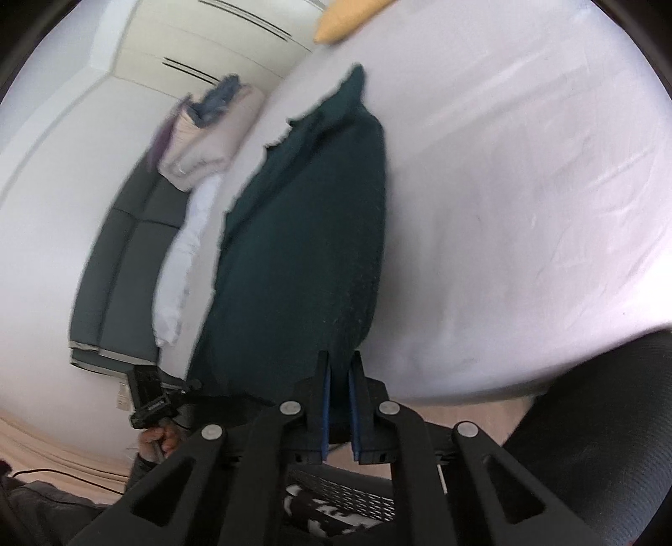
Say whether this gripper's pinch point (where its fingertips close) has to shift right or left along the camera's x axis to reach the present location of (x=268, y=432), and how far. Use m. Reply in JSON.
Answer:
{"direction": "left", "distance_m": 0.021}

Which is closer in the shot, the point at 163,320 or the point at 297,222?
the point at 297,222

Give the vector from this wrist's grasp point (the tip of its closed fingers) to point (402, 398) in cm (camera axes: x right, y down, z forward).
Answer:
(4.0, 3.1, 1.8)

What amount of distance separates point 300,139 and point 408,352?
1.153 feet

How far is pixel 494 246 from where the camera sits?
4.36 inches

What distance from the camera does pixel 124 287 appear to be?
1120mm

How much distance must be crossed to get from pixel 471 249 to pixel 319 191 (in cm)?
19.2

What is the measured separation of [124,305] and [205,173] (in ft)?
2.958

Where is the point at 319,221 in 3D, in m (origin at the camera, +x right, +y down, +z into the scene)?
(-0.017, -0.068, 0.250)

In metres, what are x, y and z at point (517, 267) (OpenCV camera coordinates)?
(0.085, -0.010, 0.099)

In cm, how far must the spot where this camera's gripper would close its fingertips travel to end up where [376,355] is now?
4.0

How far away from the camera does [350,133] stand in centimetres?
25.2

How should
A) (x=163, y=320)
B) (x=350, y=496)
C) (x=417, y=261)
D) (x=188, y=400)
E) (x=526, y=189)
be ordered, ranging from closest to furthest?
(x=526, y=189) → (x=417, y=261) → (x=350, y=496) → (x=188, y=400) → (x=163, y=320)

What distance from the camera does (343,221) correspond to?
0.215 m

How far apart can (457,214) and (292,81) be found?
3.879 ft

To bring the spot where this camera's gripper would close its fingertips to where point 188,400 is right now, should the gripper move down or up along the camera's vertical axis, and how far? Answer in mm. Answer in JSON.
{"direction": "down", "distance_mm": 144}

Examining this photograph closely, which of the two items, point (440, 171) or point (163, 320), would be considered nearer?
point (440, 171)

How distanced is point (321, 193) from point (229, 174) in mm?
998

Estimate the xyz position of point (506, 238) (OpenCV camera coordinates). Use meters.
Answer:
(0.084, -0.025, 0.106)

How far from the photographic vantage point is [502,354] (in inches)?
4.04

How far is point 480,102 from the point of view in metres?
0.131

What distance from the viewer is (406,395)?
5.70 inches

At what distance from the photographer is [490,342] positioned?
0.108 meters

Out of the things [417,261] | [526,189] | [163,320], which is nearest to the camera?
[526,189]

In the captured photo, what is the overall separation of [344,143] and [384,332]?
21.4cm

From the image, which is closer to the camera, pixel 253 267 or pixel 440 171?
pixel 440 171

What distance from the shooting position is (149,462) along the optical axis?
0.245 m
